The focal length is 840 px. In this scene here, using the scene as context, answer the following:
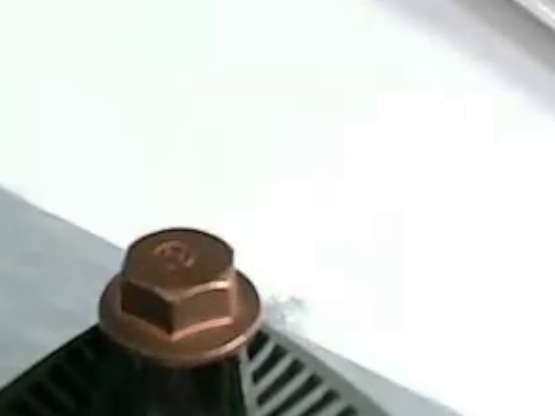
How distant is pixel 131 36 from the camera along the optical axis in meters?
0.43

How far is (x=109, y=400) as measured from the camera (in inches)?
4.27

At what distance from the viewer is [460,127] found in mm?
488

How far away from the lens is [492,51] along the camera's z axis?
1.546 ft

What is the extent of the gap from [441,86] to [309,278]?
0.449ft

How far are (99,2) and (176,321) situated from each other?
33.9 cm

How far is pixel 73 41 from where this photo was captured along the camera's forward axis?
1.397 feet

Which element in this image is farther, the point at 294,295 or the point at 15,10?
the point at 294,295

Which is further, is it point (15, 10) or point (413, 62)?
point (413, 62)

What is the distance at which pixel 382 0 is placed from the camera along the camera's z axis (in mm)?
446

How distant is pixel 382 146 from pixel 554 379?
22.2cm

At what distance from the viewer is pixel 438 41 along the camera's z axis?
18.22 inches

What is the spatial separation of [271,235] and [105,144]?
11.3 cm

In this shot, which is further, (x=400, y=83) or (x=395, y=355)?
(x=395, y=355)

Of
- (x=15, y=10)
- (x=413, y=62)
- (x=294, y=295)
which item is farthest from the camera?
(x=294, y=295)

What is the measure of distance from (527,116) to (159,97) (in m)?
0.21

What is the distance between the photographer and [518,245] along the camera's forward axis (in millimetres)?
532

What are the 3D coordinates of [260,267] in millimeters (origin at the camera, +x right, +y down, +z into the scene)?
(-10, 36, 506)

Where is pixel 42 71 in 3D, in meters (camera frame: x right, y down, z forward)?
(-0.122, -0.071, 0.430)

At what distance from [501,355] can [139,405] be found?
1.591 ft

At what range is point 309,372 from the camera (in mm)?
113

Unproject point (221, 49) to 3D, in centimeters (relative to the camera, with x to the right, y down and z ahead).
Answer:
(-2.9, -8.3, 44.1)

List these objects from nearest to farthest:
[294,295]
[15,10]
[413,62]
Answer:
1. [15,10]
2. [413,62]
3. [294,295]
